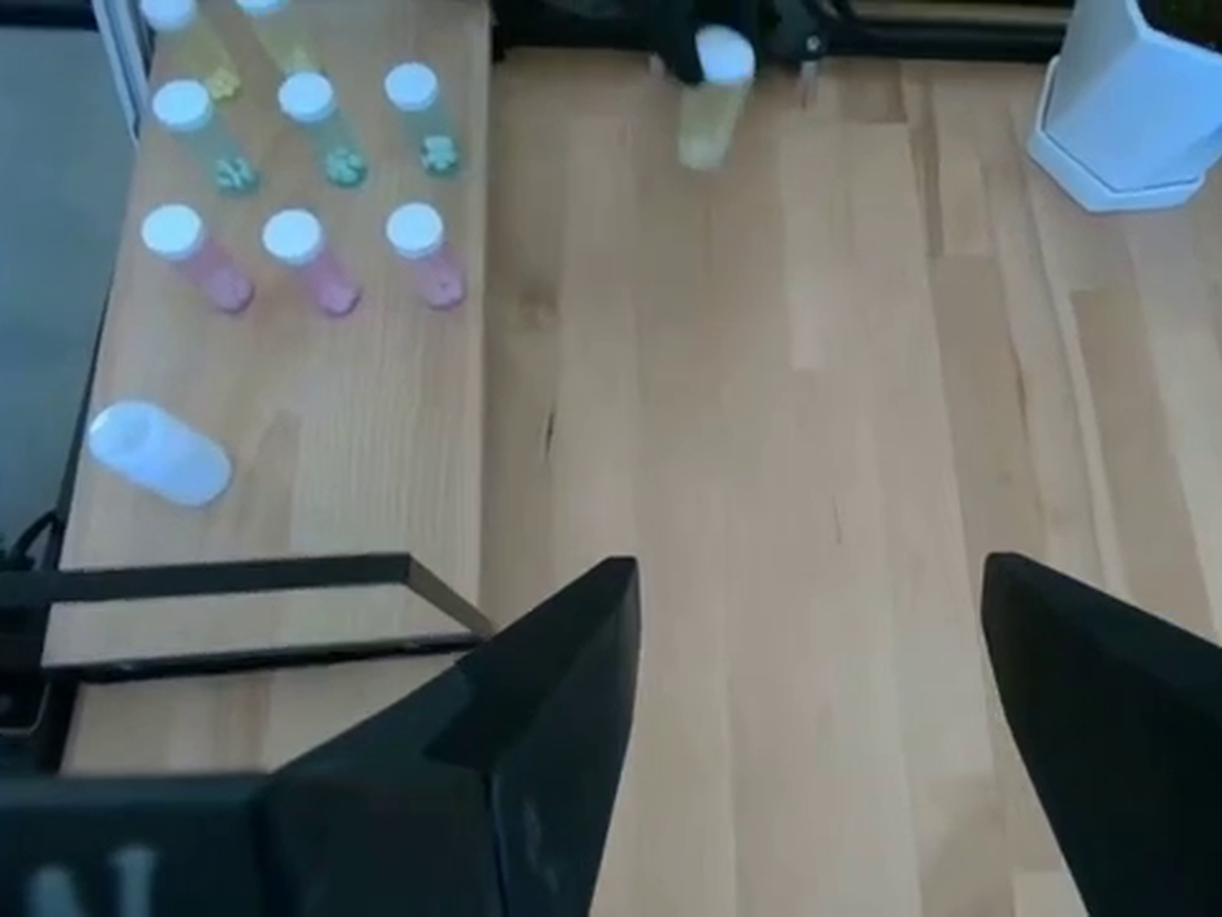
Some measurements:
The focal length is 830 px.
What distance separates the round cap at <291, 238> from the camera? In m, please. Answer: Roughly 0.388 metres.
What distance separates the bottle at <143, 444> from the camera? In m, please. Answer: Roughly 0.353 metres.
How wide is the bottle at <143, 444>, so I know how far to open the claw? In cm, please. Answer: Roughly 3.3 centimetres.
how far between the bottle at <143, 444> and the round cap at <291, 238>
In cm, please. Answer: Roughly 11.4 centimetres.
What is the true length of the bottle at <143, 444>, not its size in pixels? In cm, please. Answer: Roughly 6.5 centimetres.
